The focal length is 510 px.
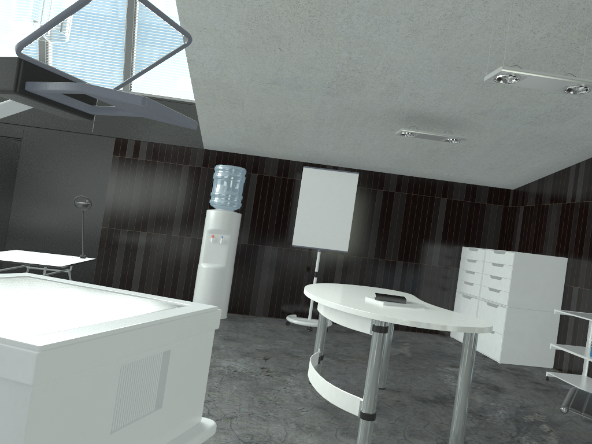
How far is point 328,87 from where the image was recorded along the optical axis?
428cm

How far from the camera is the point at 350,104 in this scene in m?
4.57

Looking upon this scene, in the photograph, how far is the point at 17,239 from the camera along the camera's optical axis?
6.11m

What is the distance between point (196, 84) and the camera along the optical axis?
4.48 meters

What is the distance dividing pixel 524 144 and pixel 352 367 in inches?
109

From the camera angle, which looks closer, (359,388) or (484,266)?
(359,388)

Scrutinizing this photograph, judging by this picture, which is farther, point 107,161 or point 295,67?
point 107,161

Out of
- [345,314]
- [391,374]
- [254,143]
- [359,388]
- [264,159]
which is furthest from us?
[264,159]

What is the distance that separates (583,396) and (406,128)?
2.61 metres

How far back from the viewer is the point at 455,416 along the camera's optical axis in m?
2.78

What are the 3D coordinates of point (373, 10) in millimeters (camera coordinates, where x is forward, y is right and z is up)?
(3170, 477, 1310)

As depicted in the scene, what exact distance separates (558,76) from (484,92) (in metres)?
1.26

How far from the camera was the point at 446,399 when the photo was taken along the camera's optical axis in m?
3.84

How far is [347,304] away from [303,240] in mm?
3203

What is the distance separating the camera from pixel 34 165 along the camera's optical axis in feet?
20.2

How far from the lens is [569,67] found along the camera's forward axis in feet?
11.7

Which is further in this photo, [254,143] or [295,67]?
[254,143]

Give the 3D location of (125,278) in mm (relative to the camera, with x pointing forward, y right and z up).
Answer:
(6221, -2073, -691)

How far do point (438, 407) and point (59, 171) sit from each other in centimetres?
501

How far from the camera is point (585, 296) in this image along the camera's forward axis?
502 centimetres

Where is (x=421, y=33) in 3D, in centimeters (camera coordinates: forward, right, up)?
(336, 82, 124)

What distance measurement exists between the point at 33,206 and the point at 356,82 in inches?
167

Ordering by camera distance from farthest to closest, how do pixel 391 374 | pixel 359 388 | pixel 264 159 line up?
1. pixel 264 159
2. pixel 391 374
3. pixel 359 388
